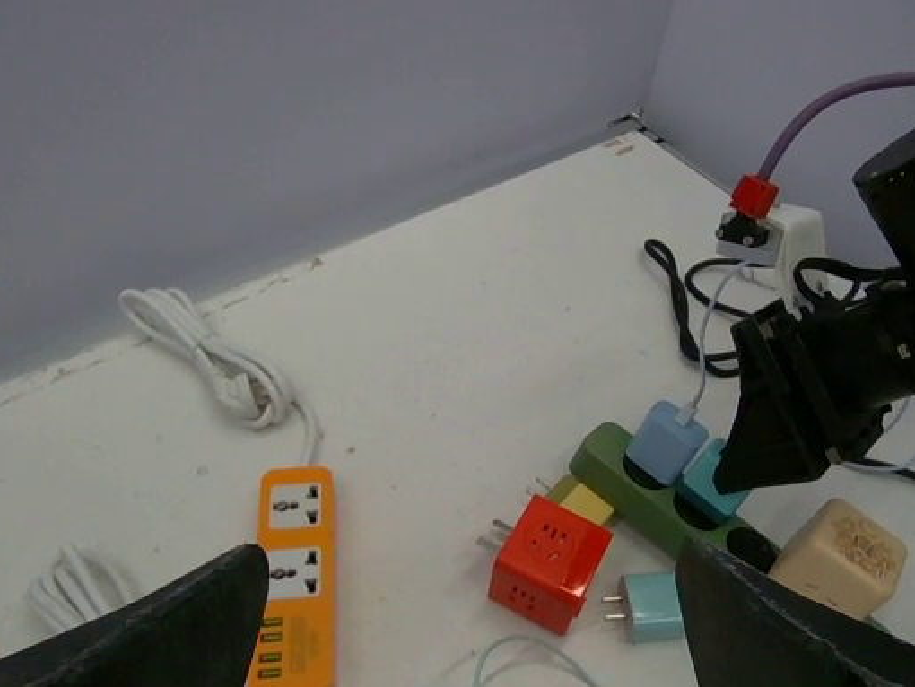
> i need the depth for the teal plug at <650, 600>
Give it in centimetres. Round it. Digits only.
46
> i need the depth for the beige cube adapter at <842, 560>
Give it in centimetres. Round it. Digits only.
41
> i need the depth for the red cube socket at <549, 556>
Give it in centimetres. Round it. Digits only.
44
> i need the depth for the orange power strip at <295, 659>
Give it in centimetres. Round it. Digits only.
41
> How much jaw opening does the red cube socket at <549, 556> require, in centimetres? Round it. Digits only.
6
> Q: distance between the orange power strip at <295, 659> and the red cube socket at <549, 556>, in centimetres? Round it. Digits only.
16
